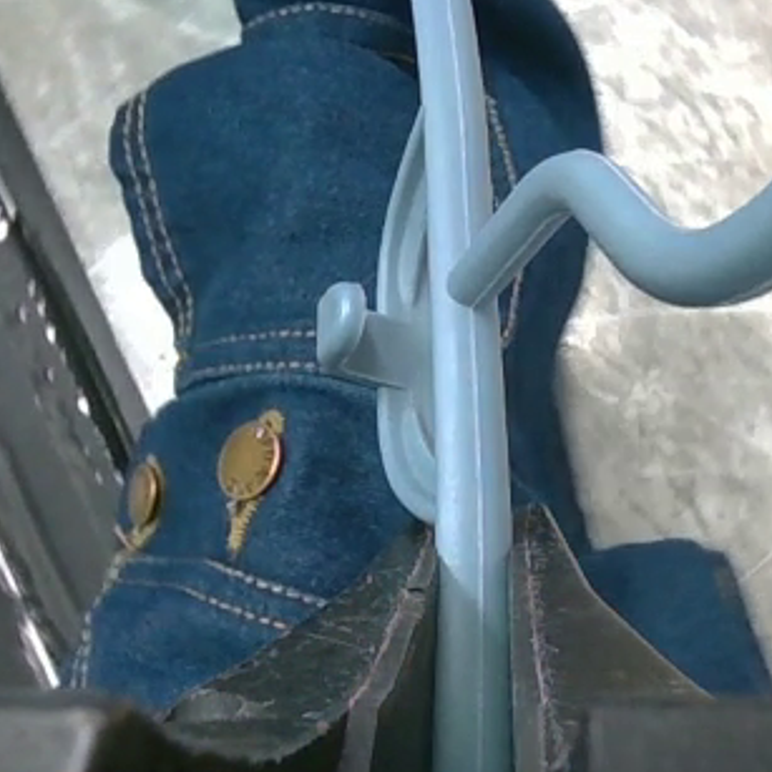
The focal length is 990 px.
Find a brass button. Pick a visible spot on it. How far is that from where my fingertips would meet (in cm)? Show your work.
Where the fingertips would meet: at (482, 525), depth ≈ 14.9 cm
Brass button: at (250, 458), depth ≈ 20.2 cm
Ahead = object depth − fingertip depth = 20.2 − 14.9 = 5.3 cm
Right of the fingertips ≈ -4.9 cm
Down from the fingertips ≈ -0.7 cm
Straight-line distance = √(ahead² + right² + down²) = √(5.3² + (-4.9)² + (-0.7)²) = 7.3 cm
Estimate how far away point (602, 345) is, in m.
0.455
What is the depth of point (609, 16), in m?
0.482
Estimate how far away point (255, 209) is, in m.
0.222
